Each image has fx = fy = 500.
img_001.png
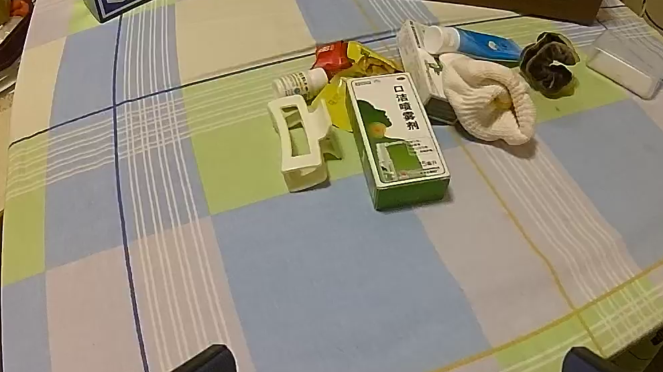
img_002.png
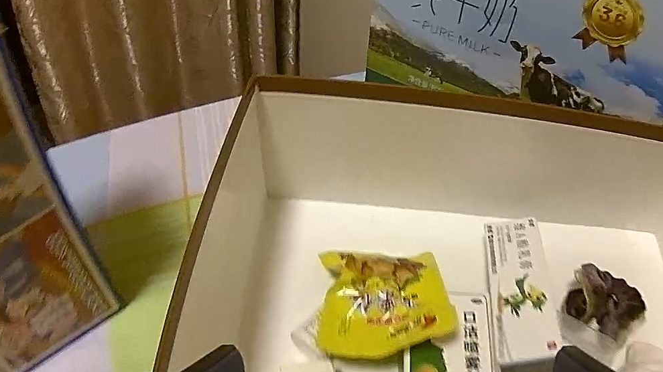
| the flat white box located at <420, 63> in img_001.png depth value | 43.9 centimetres |
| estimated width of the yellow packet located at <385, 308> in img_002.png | 8.1 centimetres |
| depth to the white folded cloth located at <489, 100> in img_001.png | 39.7 centimetres |
